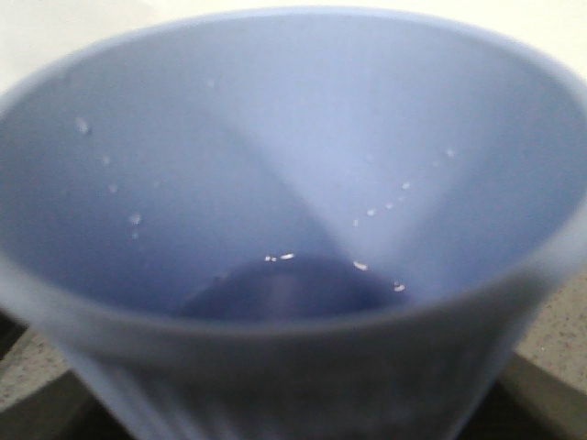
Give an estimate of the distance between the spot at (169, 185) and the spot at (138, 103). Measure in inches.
0.8 inches
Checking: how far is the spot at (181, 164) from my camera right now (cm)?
11.2 centimetres
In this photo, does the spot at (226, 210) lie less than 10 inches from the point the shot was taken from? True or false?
True
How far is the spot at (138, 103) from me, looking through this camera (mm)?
101 millimetres
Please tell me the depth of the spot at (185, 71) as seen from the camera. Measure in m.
0.105 metres
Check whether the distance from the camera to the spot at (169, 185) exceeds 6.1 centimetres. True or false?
True
